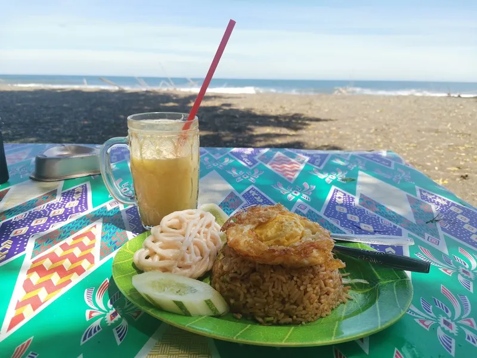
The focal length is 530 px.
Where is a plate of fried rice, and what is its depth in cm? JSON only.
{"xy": [258, 280], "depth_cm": 43.1}
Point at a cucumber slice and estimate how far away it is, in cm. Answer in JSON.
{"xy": [180, 293], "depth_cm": 39.7}
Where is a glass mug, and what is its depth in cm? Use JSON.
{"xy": [157, 164], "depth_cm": 58.8}
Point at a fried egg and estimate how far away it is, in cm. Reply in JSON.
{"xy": [279, 237], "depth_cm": 42.8}
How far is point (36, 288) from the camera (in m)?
0.46
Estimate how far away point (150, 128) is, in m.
0.57
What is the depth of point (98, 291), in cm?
45.7
